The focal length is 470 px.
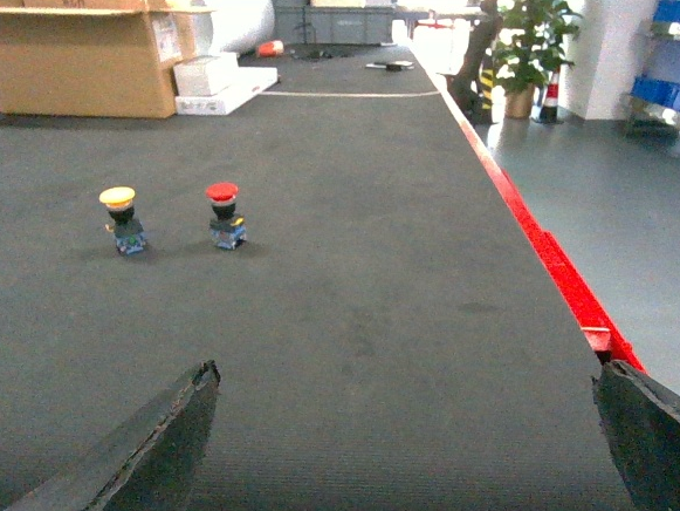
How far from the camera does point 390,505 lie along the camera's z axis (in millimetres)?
335

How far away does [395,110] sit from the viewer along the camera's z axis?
4.333ft

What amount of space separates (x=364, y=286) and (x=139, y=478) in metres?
0.47

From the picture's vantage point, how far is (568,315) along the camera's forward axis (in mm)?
478

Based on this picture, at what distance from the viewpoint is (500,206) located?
741 mm

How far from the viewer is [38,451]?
352mm

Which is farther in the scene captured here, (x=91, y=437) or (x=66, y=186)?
(x=66, y=186)

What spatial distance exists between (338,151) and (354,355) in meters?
0.64

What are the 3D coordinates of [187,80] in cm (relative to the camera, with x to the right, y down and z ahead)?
(-39.1, -45.2, 124.5)

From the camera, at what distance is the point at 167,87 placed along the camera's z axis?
1230 millimetres

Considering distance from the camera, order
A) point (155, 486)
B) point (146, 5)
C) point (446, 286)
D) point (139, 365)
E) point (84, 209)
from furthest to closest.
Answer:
point (146, 5), point (84, 209), point (446, 286), point (139, 365), point (155, 486)

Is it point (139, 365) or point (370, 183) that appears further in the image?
point (370, 183)

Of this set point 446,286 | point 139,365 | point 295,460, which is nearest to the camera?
point 295,460

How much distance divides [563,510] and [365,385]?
174 millimetres

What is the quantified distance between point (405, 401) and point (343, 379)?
0.06 metres

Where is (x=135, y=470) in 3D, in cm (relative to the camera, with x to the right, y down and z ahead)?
(-3.0, 3.2, 7.0)

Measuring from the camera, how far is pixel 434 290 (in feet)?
1.73

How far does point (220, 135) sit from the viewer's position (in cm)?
110.6

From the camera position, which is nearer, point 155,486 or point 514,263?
point 155,486

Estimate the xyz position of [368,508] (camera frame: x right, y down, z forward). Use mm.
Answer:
(20, 184, 336)

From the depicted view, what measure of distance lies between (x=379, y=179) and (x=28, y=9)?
0.90 metres

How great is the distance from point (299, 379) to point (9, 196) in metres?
0.67

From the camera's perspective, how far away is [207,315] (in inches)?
19.19
